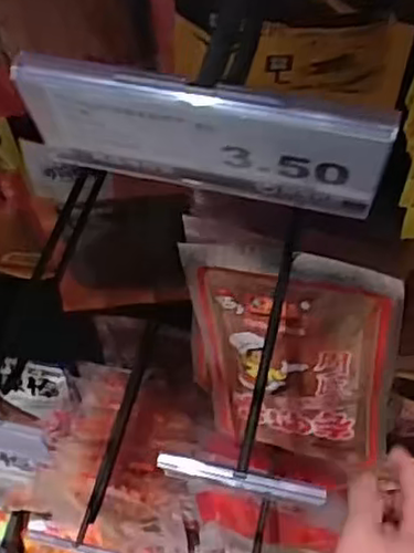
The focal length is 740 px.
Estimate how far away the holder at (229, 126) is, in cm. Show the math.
Opposite edges: (15, 84), (393, 148)
True size ~ 10.6 cm
Size in the image = sqrt((393 - 15)**2 + (148 - 84)**2) = 383 px
Distance = focal length * true size / size in the image = 740 * 10.6 / 383 = 20.5 cm
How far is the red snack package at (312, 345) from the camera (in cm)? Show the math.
Opposite edges: (189, 297), (403, 297)
True size ~ 19.1 cm
Size in the image = 403 - 189 = 214 px
Distance = focal length * true size / size in the image = 740 * 19.1 / 214 = 66.0 cm
